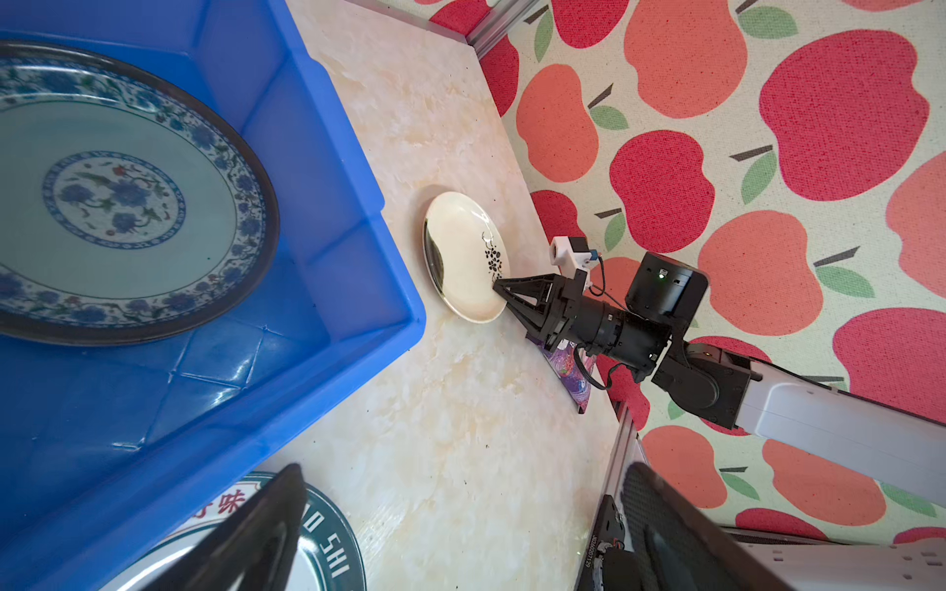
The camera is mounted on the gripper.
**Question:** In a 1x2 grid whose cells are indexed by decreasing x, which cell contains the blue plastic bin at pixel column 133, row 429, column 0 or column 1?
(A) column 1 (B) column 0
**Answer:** (A) column 1

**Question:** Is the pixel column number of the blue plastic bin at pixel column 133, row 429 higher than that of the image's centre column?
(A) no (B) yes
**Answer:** (A) no

